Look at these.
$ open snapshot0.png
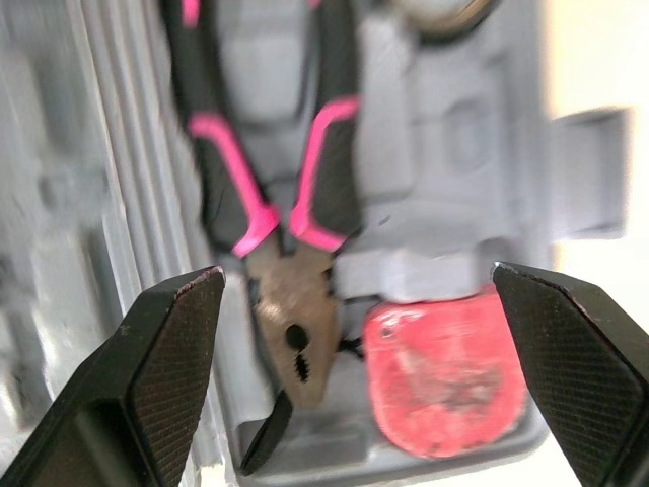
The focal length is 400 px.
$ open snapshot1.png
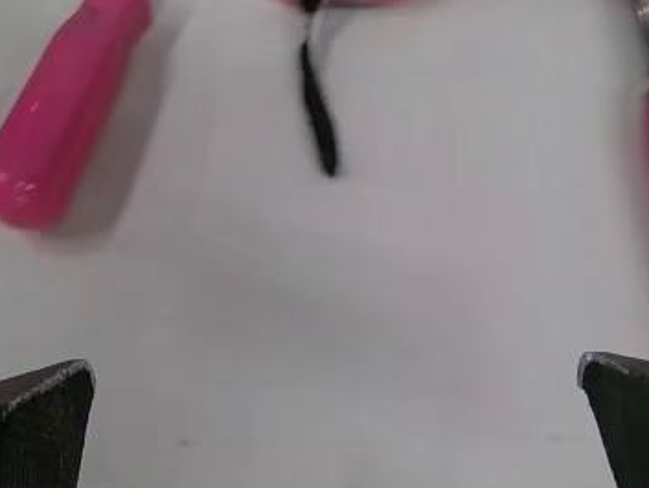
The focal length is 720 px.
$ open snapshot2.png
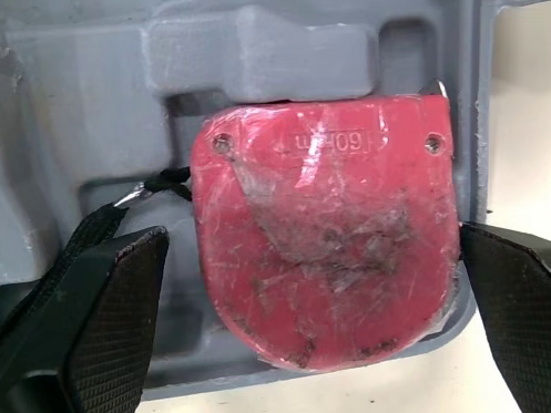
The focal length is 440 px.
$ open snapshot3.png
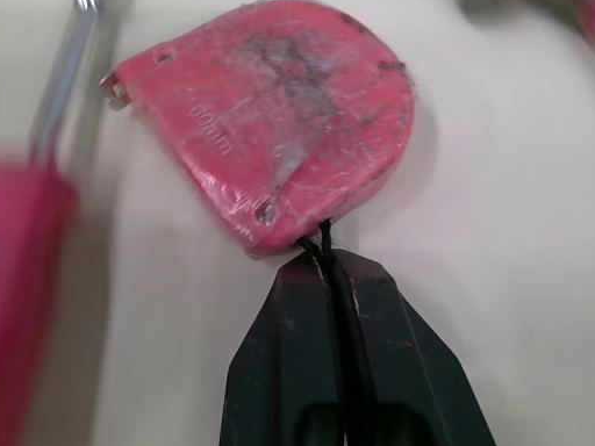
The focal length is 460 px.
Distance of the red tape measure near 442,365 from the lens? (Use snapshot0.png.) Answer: Approximately 0.138m.
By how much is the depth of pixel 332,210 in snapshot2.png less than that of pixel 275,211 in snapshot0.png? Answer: 0.045m.
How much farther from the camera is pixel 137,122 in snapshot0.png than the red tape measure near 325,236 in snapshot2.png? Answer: 0.030m.
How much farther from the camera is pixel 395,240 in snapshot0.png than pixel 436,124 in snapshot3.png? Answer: 0.023m.
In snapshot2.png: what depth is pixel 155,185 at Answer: Approximately 0.099m.
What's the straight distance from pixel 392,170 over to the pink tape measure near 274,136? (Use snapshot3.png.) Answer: Approximately 0.028m.
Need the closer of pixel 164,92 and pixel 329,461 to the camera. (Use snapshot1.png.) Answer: Pixel 329,461.
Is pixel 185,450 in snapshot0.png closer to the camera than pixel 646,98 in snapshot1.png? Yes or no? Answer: Yes.
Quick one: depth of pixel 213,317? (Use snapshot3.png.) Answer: Approximately 0.094m.
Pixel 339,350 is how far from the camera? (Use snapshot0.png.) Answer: Approximately 0.146m.
